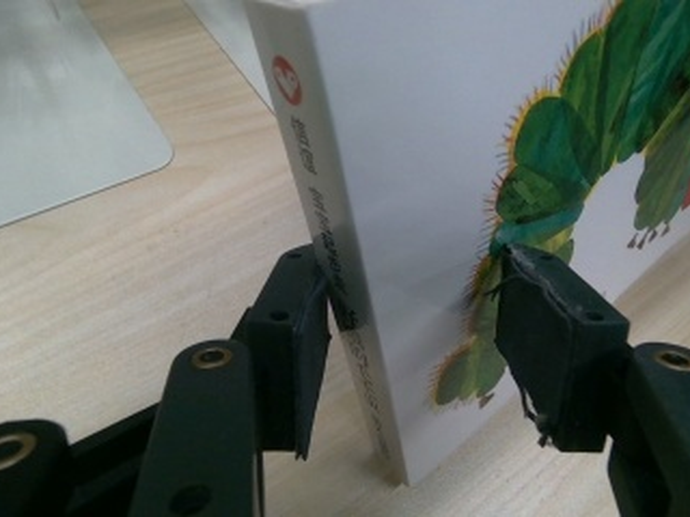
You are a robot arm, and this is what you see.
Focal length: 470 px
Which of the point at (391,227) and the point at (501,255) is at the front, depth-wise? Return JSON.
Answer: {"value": "point at (391,227)"}
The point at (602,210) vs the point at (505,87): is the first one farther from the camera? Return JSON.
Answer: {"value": true}
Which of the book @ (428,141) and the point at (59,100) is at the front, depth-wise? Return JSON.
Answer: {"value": "book @ (428,141)"}
